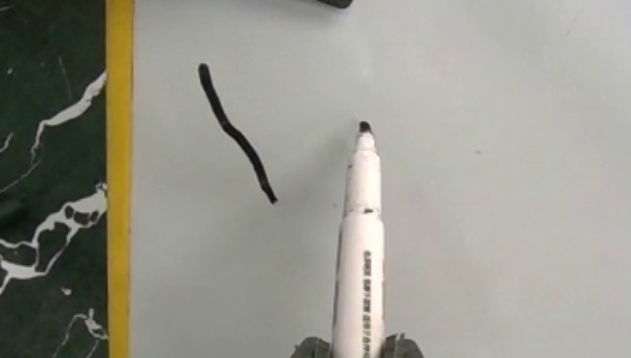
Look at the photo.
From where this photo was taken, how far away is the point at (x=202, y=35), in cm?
Around 18.6 centimetres.

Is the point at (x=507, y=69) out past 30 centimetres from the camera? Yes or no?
No.

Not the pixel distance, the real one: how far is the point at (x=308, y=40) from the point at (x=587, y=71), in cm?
Around 7.0 centimetres.

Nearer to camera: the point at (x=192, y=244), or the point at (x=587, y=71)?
The point at (x=587, y=71).

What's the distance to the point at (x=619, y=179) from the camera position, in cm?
Around 20.2 centimetres.

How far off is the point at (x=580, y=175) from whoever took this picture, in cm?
Around 20.2 centimetres.

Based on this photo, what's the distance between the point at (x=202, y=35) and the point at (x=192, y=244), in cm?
Around 6.5 centimetres.

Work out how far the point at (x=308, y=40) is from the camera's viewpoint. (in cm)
Around 18.5 centimetres.

